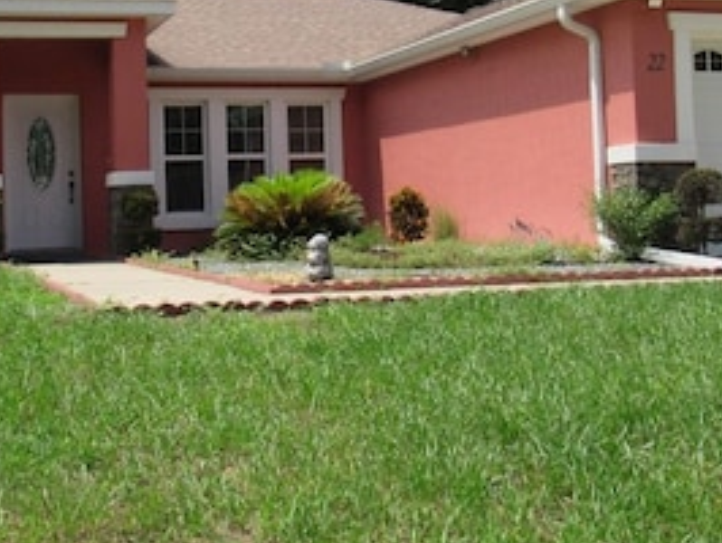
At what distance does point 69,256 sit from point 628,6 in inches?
324

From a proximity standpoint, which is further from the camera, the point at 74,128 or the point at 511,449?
the point at 74,128

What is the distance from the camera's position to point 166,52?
1729cm

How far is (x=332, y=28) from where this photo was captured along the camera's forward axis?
1959cm

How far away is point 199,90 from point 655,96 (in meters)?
7.53

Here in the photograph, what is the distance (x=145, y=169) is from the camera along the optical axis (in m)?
15.4

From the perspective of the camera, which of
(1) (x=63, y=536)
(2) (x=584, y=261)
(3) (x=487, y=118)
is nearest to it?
(1) (x=63, y=536)

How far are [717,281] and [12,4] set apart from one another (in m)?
9.44

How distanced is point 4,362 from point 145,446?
1.71m

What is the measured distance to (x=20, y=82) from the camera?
16589mm

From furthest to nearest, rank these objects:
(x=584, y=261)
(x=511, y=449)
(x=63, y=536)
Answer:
(x=584, y=261)
(x=511, y=449)
(x=63, y=536)

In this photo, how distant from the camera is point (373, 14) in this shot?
67.9 ft

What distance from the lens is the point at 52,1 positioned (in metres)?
14.7

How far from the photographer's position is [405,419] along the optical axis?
14.5 ft

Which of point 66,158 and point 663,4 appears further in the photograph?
point 66,158

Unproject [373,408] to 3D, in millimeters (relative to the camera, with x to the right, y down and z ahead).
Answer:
(43, 513, 4627)

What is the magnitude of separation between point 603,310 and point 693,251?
195 inches

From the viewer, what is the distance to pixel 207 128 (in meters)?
17.2

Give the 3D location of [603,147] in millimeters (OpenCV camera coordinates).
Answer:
(2476, -1273, 12226)

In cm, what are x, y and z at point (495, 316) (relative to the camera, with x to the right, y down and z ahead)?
(77, 25, 696)

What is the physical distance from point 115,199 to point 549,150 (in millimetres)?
5676

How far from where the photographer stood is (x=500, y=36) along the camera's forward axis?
14229 millimetres

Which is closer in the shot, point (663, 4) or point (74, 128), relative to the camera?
point (663, 4)
